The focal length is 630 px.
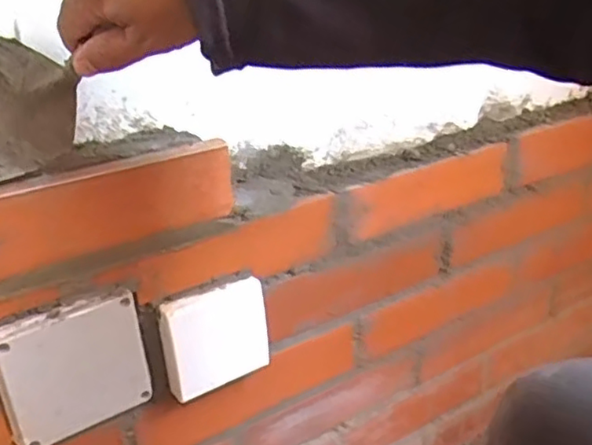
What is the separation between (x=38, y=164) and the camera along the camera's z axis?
42.1cm

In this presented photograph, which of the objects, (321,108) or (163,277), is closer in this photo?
(163,277)

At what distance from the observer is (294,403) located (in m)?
0.625

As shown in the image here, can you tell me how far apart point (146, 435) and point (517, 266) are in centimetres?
47.0

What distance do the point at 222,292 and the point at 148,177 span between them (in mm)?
121

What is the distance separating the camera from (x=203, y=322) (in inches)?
20.28

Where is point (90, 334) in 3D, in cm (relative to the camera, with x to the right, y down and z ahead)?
(-15.3, 8.4, 47.1)

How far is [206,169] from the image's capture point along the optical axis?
48.8cm

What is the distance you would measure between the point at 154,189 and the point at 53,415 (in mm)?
186

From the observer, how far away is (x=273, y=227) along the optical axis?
0.541 metres

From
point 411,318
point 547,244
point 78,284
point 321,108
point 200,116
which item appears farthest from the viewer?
point 547,244

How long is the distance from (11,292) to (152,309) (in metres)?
0.107

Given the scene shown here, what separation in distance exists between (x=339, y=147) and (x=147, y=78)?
20.5cm

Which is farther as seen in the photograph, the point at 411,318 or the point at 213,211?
the point at 411,318

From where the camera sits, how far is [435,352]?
745mm

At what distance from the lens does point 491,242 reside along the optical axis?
0.720m

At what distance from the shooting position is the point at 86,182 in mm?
436

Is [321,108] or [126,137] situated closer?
[126,137]

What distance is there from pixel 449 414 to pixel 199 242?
0.463m

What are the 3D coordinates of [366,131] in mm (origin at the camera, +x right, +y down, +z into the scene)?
(69, -90, 623)

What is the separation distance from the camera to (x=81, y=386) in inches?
18.83

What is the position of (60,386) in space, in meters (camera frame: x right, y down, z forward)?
(-0.174, 0.121, 0.468)

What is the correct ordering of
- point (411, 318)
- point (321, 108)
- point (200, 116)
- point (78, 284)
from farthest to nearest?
point (411, 318) → point (321, 108) → point (200, 116) → point (78, 284)
